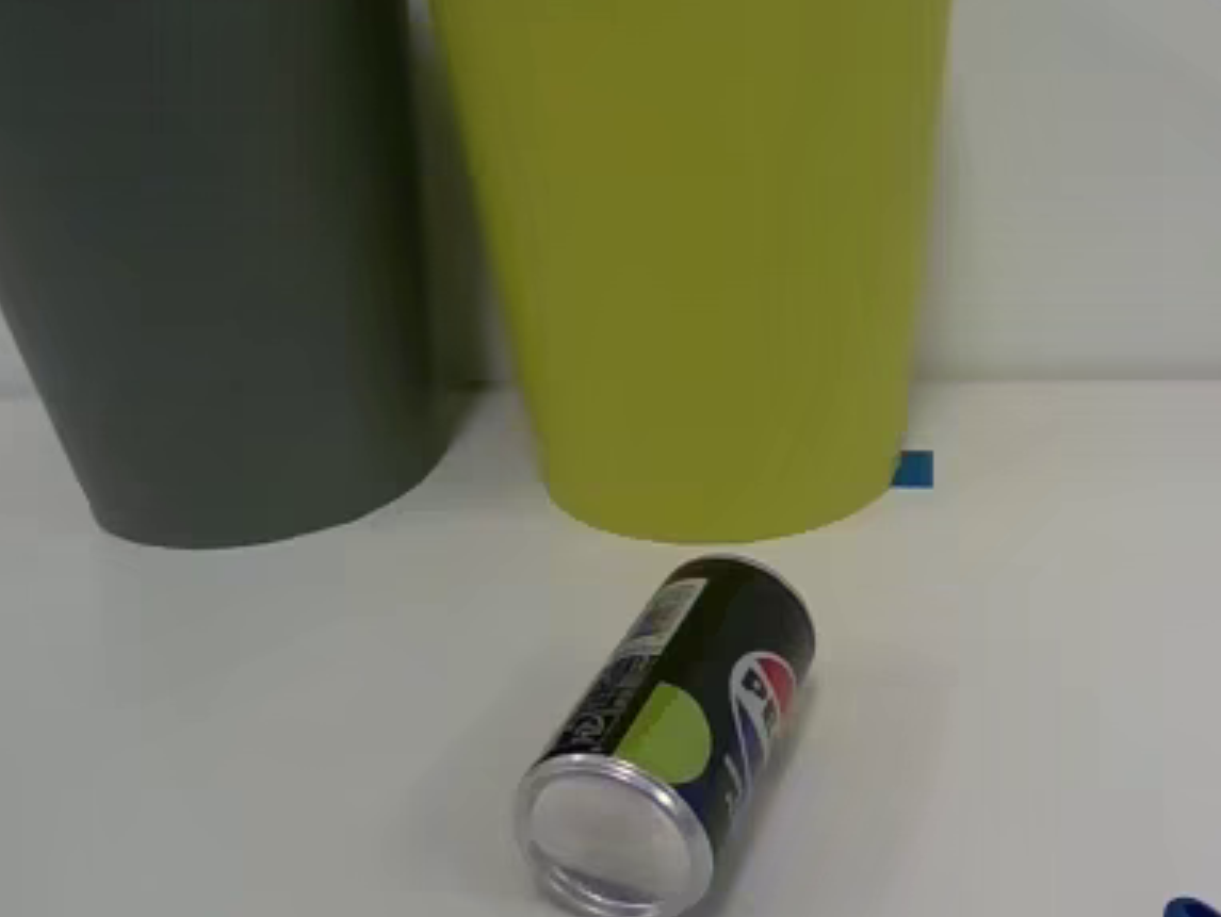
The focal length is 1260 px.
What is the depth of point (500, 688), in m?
0.42
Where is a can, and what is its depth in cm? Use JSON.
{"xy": [647, 787], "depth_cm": 29.5}
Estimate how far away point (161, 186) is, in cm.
43.8
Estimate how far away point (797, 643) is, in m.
0.36
